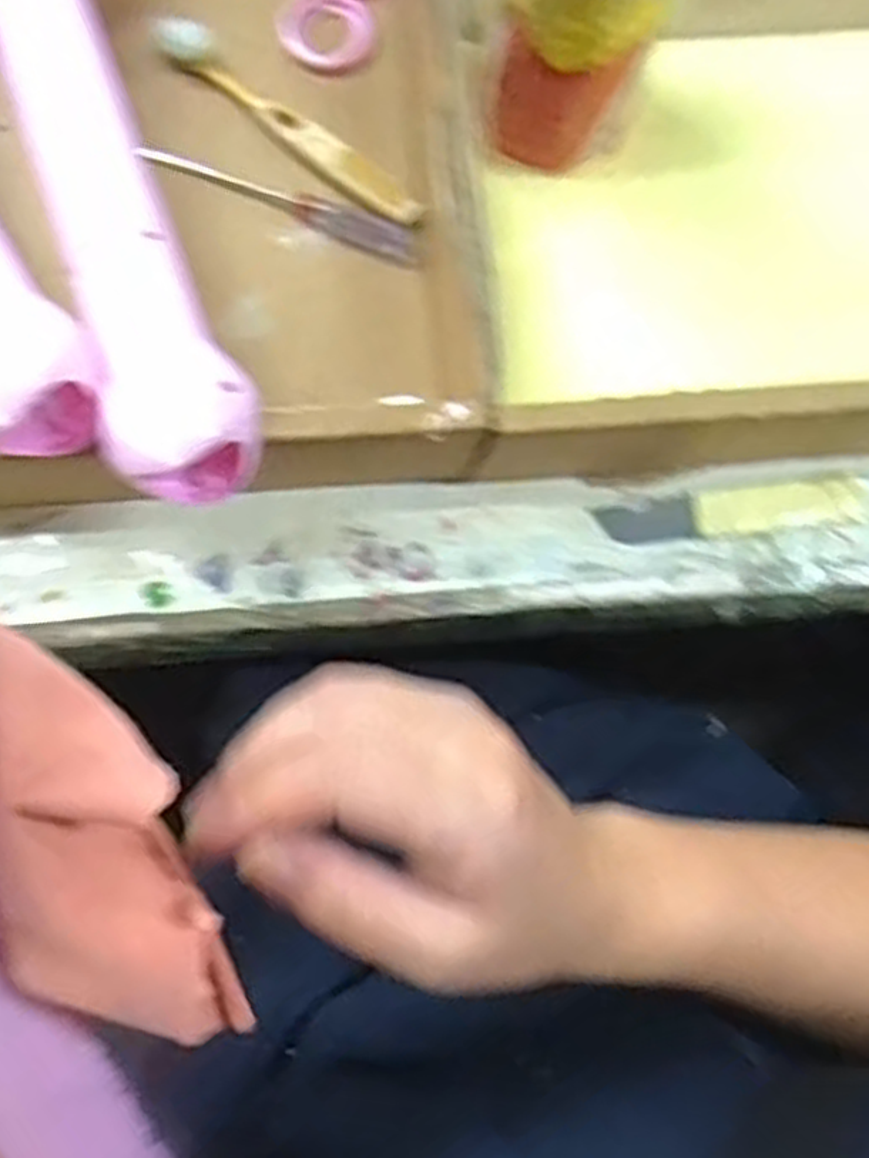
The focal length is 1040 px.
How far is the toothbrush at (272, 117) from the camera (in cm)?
44.6
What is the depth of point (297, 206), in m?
0.43
